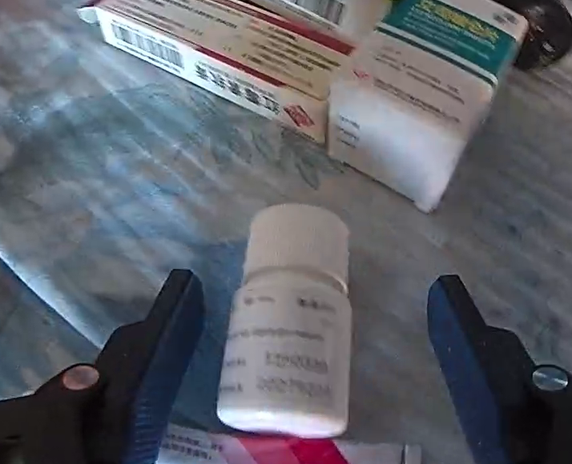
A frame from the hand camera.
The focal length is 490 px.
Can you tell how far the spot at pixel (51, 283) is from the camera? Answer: around 0.116 m
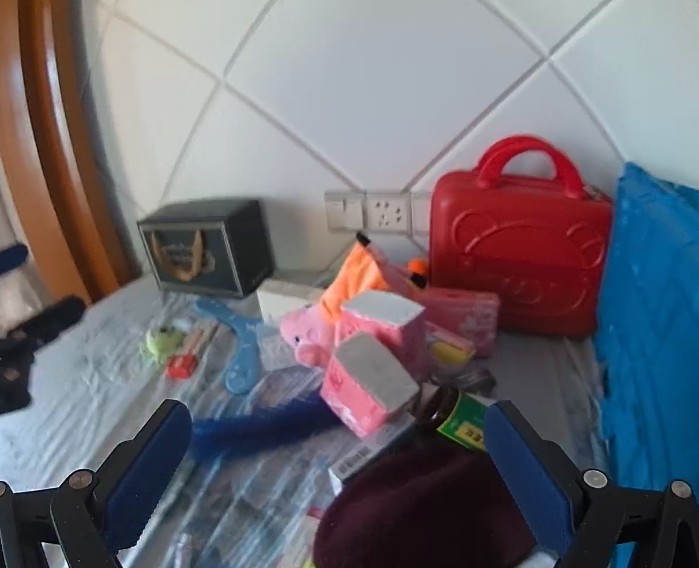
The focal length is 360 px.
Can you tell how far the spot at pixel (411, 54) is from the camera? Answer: around 0.494 m
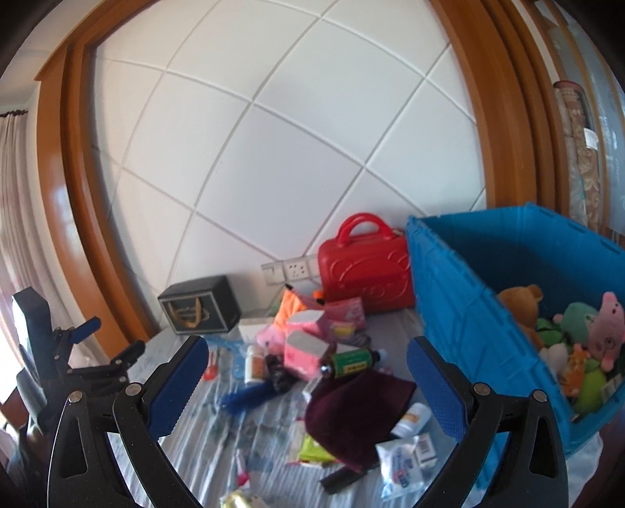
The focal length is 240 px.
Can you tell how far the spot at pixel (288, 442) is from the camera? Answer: around 0.388 m
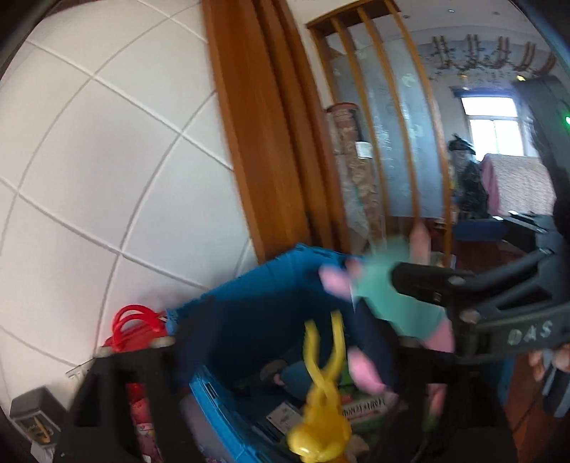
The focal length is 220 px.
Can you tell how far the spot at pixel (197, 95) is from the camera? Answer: around 0.609 m
